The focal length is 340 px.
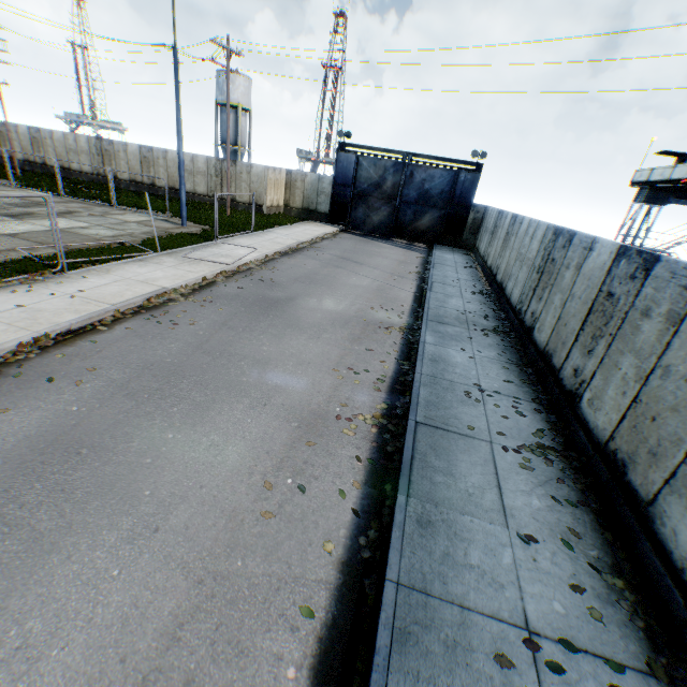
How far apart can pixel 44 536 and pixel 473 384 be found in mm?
7500

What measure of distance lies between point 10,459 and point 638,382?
8787 millimetres

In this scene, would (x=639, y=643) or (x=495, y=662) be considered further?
(x=639, y=643)

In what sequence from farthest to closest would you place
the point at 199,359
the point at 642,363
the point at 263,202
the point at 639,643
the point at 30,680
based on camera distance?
the point at 263,202 > the point at 199,359 > the point at 642,363 > the point at 639,643 > the point at 30,680

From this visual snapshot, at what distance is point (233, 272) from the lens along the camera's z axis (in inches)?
528

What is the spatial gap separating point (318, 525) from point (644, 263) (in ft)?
21.1

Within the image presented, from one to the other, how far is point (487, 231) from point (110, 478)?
75.8ft

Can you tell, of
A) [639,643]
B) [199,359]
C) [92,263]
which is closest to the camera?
[639,643]

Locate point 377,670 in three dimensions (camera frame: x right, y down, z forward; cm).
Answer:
(30, 286, 300)

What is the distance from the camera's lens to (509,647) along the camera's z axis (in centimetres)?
330

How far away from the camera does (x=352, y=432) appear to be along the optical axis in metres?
6.07

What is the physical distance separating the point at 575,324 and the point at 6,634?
948 centimetres

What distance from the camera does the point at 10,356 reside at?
21.3 feet

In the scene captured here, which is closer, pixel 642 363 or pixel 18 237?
pixel 642 363

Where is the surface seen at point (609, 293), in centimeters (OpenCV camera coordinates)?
(492, -93, 637)

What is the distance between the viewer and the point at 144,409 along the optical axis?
5.79 m

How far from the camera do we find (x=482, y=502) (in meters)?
4.83

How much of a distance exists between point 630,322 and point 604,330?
68 cm

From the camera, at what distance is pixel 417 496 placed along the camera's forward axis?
4.76 metres

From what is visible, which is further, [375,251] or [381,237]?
[381,237]

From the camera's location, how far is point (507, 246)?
15.5 m

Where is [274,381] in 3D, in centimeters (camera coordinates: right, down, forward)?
(-143, 79, 711)

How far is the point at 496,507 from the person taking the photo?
4.80m
